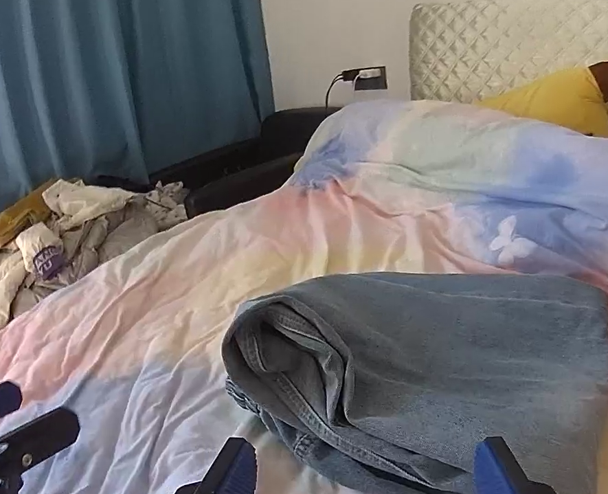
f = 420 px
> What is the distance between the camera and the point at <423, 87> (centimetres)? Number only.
110.6
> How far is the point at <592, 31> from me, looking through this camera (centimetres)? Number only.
66.4
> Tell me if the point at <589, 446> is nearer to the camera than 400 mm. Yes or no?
yes
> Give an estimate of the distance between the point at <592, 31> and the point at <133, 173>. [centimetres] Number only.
163.8
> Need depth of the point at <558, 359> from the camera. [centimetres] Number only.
28.6
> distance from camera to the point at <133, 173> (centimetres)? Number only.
165.3
